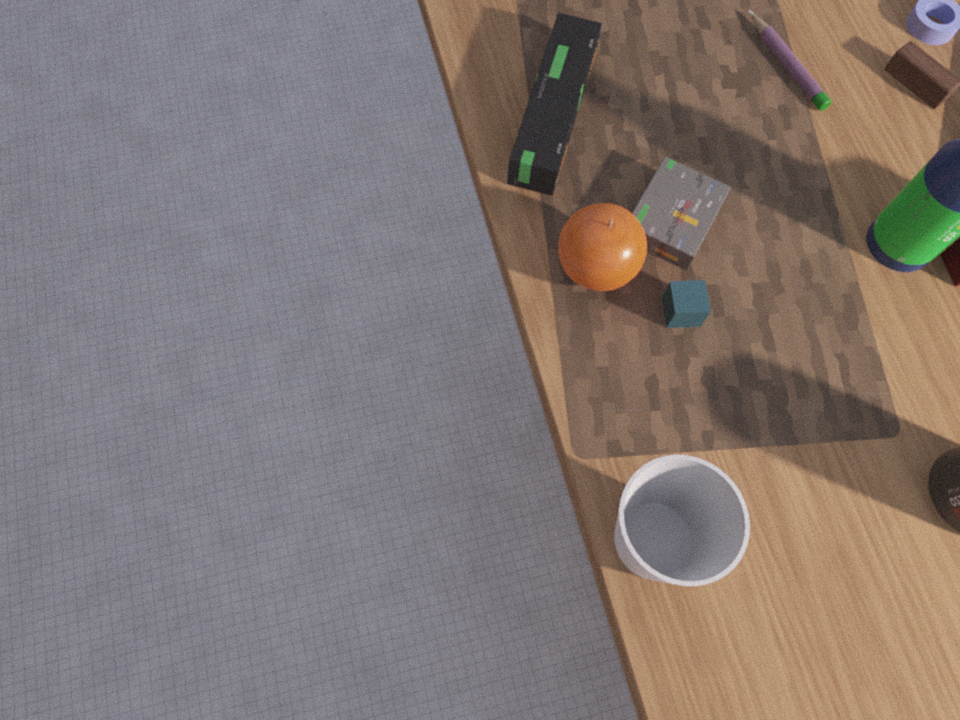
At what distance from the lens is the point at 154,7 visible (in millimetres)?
1660

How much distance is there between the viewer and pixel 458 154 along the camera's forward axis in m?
1.54

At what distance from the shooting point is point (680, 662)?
1.951 ft

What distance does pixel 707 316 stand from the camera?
679 millimetres

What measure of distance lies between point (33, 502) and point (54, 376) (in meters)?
0.22

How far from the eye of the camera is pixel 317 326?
1394mm

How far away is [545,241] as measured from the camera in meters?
0.73

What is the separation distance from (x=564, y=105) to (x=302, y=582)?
84.9 cm

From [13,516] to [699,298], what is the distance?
1.15 m

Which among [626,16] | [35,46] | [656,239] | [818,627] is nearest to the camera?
[818,627]

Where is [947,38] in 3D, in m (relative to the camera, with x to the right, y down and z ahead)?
(0.494, -0.340, 0.824)

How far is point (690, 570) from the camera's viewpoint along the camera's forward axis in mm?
588

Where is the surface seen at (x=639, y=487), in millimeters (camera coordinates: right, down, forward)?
(120, 96, 588)

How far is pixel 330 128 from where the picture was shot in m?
1.55

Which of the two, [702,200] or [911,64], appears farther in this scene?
[911,64]

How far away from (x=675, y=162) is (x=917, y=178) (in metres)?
0.20

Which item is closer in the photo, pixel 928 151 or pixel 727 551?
pixel 727 551
